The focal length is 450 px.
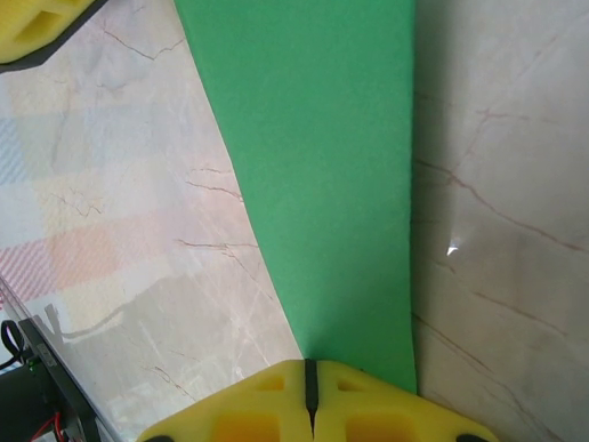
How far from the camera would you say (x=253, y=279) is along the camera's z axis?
105 mm

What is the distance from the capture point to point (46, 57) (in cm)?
11.0

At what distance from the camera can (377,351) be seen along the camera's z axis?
7.8cm

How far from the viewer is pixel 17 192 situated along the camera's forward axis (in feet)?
1.02

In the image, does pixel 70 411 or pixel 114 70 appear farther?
pixel 70 411

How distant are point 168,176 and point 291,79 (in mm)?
63

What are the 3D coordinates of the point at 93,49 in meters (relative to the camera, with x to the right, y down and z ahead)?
(-0.063, -0.053, 0.140)

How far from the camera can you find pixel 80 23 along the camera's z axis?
0.354 ft

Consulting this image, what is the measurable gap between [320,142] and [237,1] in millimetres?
29

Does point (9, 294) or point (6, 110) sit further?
point (9, 294)

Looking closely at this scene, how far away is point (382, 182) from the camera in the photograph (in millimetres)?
66

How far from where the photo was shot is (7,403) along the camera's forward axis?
36.4cm

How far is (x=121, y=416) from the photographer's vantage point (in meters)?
0.26

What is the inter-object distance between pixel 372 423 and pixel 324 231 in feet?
0.10

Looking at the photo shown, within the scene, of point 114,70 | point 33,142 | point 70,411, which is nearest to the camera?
point 114,70

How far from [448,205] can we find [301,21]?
1.38 inches

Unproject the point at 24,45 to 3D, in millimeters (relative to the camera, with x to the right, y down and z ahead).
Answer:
(-58, -38, 96)

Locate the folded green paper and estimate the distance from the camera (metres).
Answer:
(324, 147), 0.072 metres
